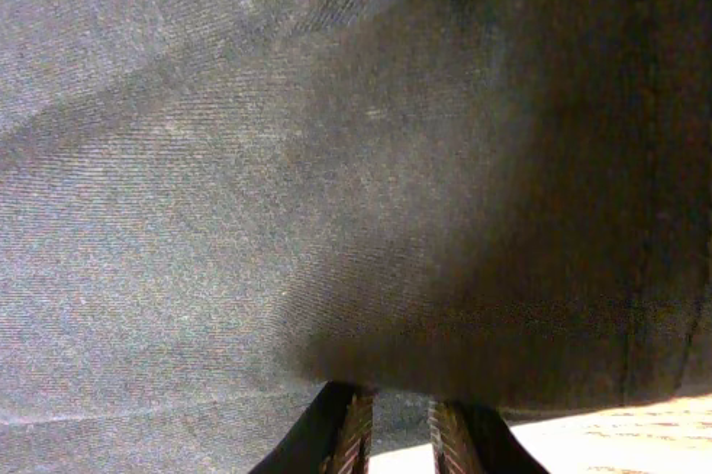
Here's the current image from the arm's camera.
Straight-line range from the fingertips to the black cloth at <376, 170>: 45 millimetres.
